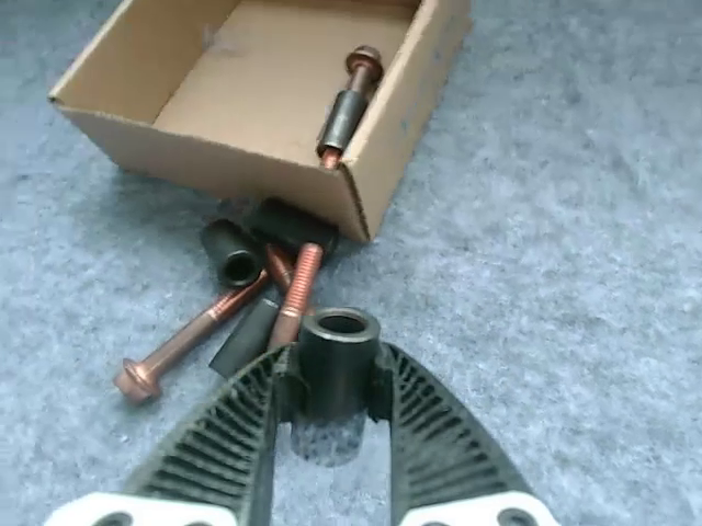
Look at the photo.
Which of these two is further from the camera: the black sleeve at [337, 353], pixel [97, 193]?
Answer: pixel [97, 193]
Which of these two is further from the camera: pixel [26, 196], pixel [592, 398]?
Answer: pixel [26, 196]
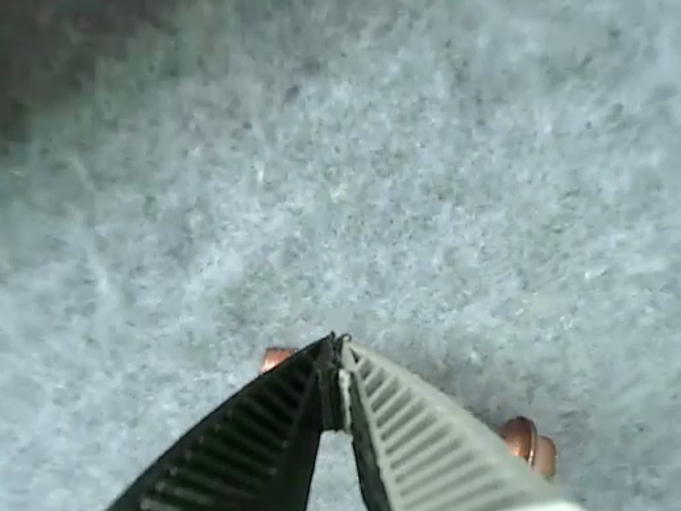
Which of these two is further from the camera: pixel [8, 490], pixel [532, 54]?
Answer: pixel [8, 490]
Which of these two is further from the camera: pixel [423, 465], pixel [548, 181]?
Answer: pixel [548, 181]
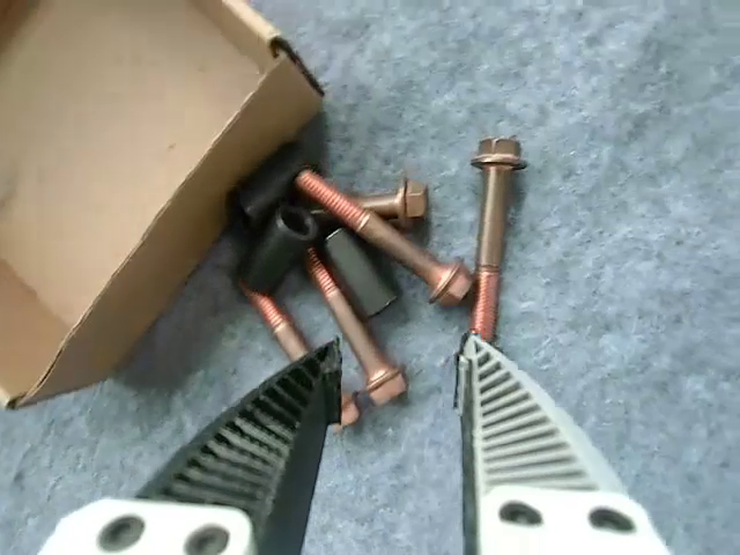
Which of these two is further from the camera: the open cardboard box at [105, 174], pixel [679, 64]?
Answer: the open cardboard box at [105, 174]
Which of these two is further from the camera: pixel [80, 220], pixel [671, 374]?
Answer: pixel [80, 220]
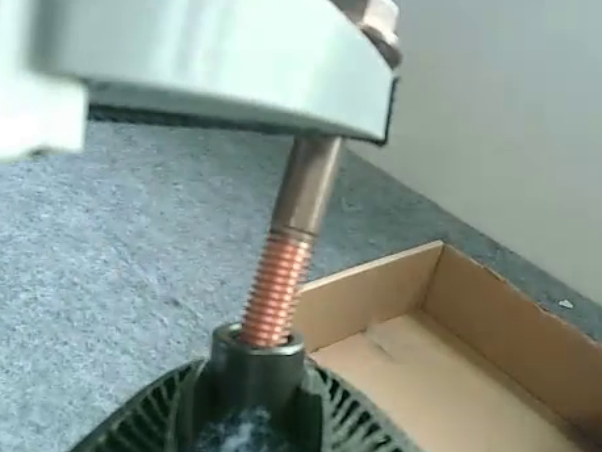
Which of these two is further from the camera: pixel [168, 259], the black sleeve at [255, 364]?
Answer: pixel [168, 259]
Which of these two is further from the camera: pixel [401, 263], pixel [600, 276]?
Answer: pixel [600, 276]
